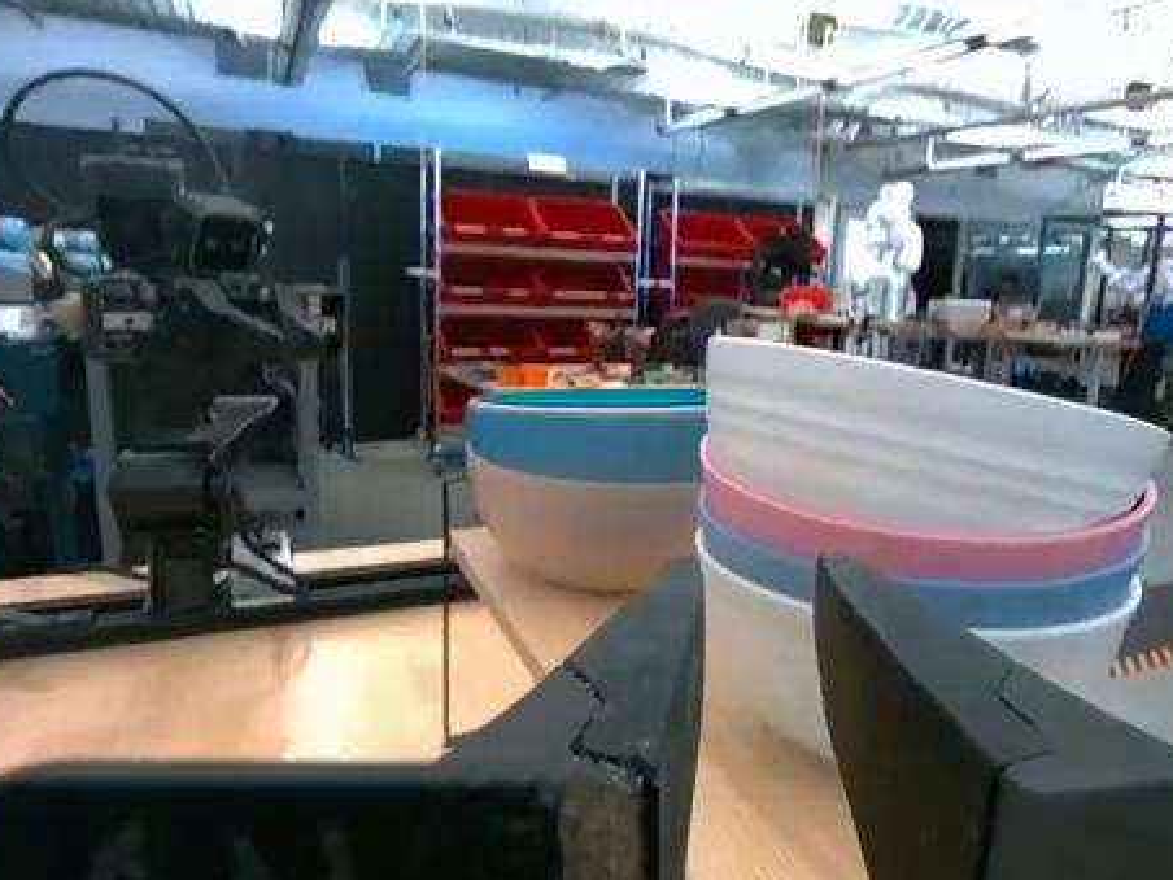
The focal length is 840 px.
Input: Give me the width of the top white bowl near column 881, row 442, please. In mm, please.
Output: 40 millimeters
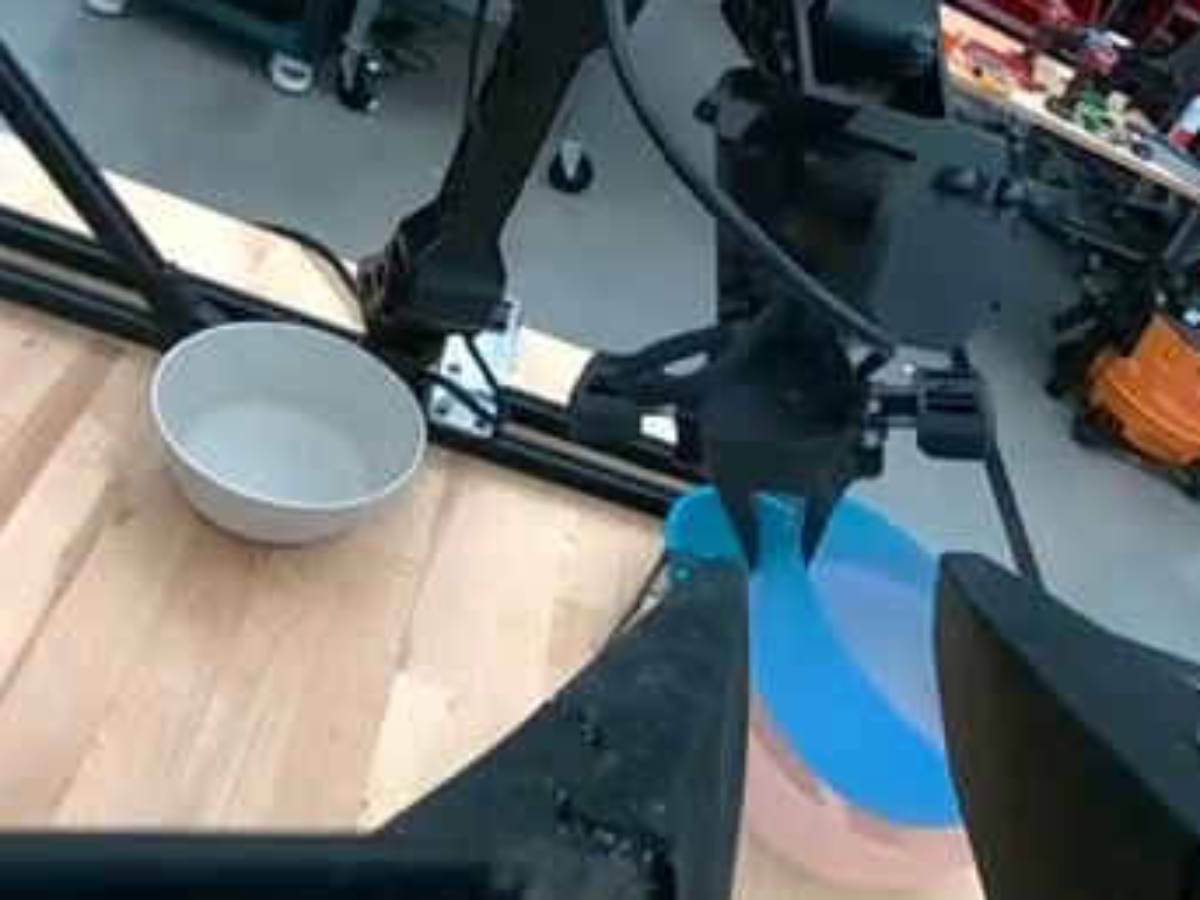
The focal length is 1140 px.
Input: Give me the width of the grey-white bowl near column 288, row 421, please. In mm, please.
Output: 165 millimeters
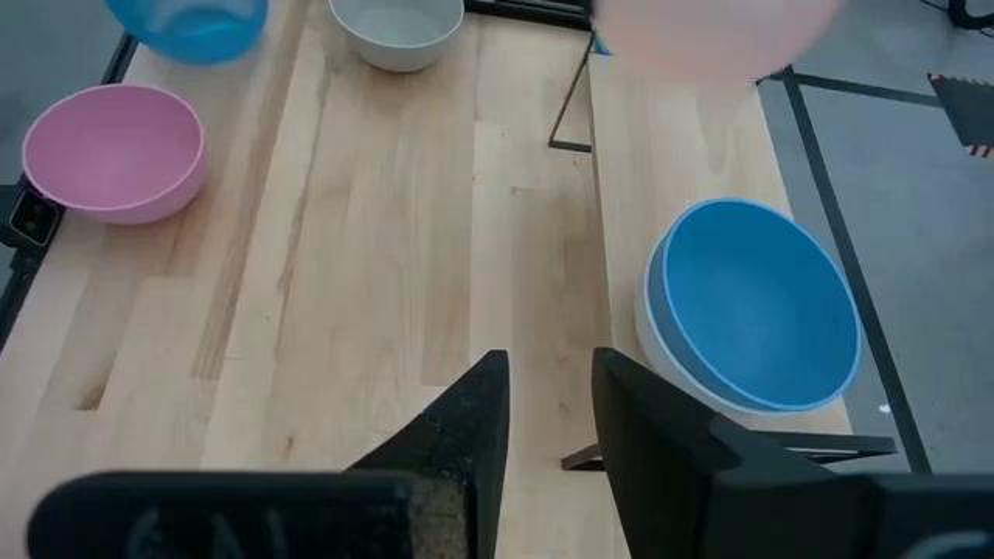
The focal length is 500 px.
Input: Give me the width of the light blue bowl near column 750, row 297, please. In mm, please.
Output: 147 millimeters
